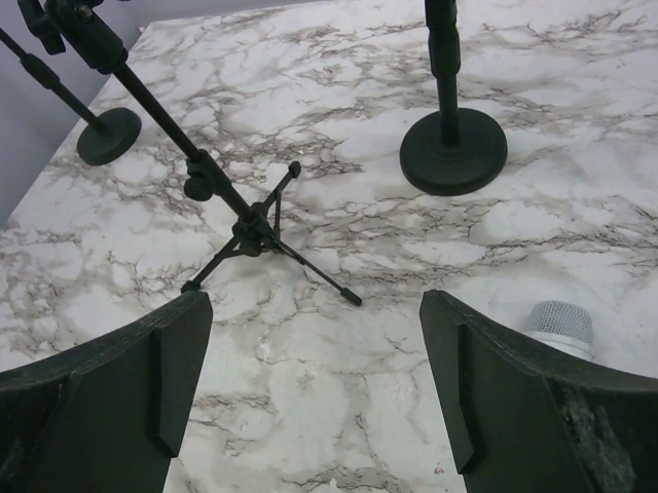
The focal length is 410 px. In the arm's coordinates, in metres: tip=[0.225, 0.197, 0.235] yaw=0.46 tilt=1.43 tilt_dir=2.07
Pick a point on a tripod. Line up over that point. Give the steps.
Tripod: at (74, 20)
Where the gripper would land: (405, 407)
Offset right in the image ≈ -0.112 m
Offset up in the image ≈ 0.149 m
Image right, in the arm's axes = (cos(yaw), sin(yaw)) = (cos(0.46), sin(0.46)) = (0.896, 0.444)
Image up, in the arm's axes = (-sin(yaw), cos(yaw)) = (-0.444, 0.896)
Move = offset right × image right + offset up × image up = -0.112 × (0.896, 0.444) + 0.149 × (-0.444, 0.896) = (-0.167, 0.084) m
New position = tip + move = (0.225, 0.197) + (-0.167, 0.084) = (0.058, 0.281) m
Length of the move = √((-0.167)² + 0.084²) = 0.187 m
Lined up to begin with (within 0.02 m)? 0.187 ≥ 0.02, so no
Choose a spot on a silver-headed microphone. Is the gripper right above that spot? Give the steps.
Silver-headed microphone: at (558, 324)
Where the gripper would land: (405, 407)
Offset right in the image ≈ 0.119 m
Offset up in the image ≈ 0.039 m
Image right, in the arm's axes = (cos(yaw), sin(yaw)) = (cos(0.46), sin(0.46)) = (0.896, 0.444)
Image up, in the arm's axes = (-sin(yaw), cos(yaw)) = (-0.444, 0.896)
Move = offset right × image right + offset up × image up = 0.119 × (0.896, 0.444) + 0.039 × (-0.444, 0.896) = (0.089, 0.088) m
New position = tip + move = (0.225, 0.197) + (0.089, 0.088) = (0.314, 0.285) m
Length of the move = √(0.089² + 0.088²) = 0.125 m
Lined up (within 0.02 m)? 0.125 ≥ 0.02, so no
